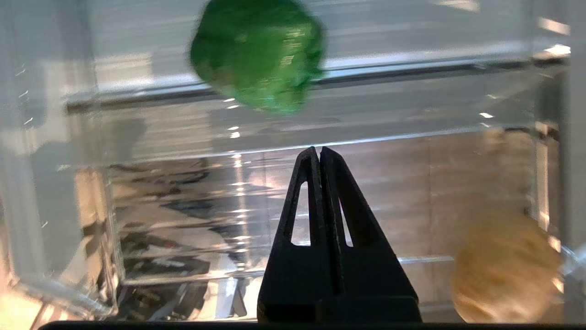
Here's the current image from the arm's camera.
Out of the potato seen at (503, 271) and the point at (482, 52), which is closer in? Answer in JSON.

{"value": "potato seen at (503, 271)"}

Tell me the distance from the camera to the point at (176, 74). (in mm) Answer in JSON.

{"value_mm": 252}

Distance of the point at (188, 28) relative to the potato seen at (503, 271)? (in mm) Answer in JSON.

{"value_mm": 297}

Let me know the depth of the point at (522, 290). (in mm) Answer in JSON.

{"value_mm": 192}

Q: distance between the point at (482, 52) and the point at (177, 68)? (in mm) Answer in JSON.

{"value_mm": 260}

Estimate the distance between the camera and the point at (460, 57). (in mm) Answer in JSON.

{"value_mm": 253}

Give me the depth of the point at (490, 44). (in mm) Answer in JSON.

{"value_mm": 245}

